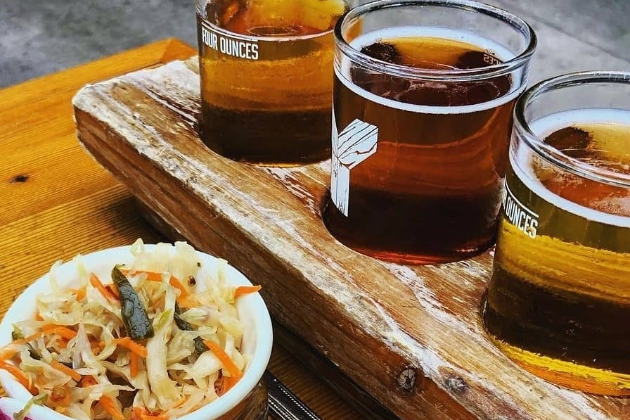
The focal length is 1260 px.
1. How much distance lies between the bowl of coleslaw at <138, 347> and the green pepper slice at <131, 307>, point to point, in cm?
About 1.5 cm
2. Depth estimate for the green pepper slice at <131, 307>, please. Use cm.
About 39.2 cm
